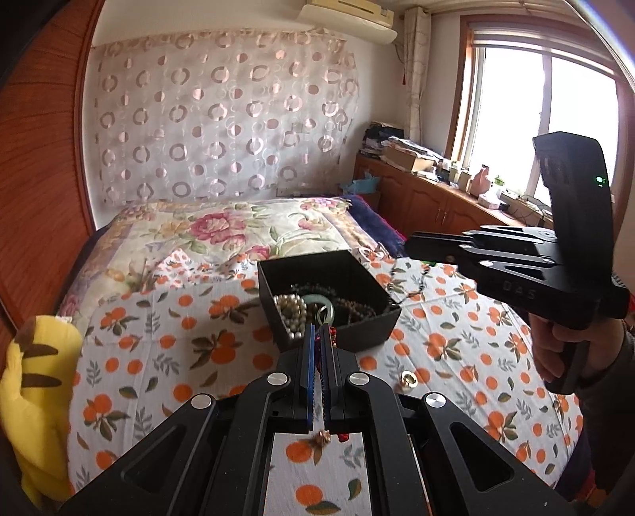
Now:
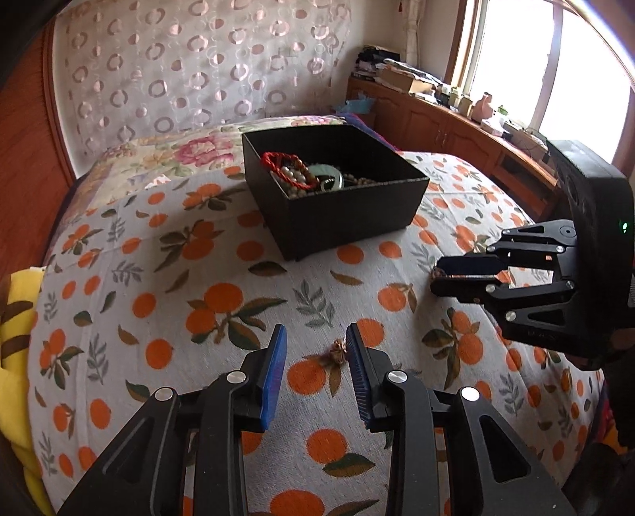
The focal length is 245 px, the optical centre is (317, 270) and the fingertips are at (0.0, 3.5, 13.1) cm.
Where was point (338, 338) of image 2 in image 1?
[321, 429]
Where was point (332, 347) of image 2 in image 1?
[317, 435]
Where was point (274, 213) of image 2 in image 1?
[281, 339]
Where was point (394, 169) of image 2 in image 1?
[378, 296]
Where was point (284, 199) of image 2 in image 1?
[288, 336]
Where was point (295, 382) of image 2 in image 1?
[290, 454]
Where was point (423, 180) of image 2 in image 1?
[396, 313]
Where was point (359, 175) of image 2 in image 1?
[350, 298]
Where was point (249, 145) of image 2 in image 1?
[263, 276]
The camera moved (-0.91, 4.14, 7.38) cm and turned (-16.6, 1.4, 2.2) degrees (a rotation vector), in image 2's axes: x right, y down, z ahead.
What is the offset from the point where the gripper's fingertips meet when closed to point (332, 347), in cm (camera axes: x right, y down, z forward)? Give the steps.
In image 1: (317, 435)
Lens distortion: significant, but it mostly cancels in the depth
Without the rotation = (317, 435) rotated by (16.6, -1.4, -2.2) degrees = (316, 347)
Disparity in x = 316 - 332 = -16 px
Pixels from centre = 316 - 317 = -1 px
Depth = (focal length * move right - pixels from centre * move ahead) / disparity = (245 * (-0.91) - (-1) * 7.38) / (-16) = (-222.95 - (-7.38)) / (-16) = -215.57 / (-16) = 13.5 cm
Right of the camera ~ 0.9 cm
Down from the camera ~ 4.4 cm
From the fingertips = (right, down, depth) - fingertips = (0.9, 4.4, 13.5) - (0.0, 3.5, 13.1) = (0.9, 0.9, 0.4) cm
Between the fingers? maybe
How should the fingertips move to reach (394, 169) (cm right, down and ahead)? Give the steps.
In image 1: (378, 296)
Lens distortion: too large to triangulate
Depth by eye ~ 20.8 cm
Right of the camera ~ 7.3 cm
Down from the camera ~ -9.5 cm
From the fingertips = (right, down, depth) - fingertips = (7.3, -9.5, 20.8) - (0.0, 3.5, 13.1) = (7.3, -13.0, 7.7) cm
Between the fingers? no
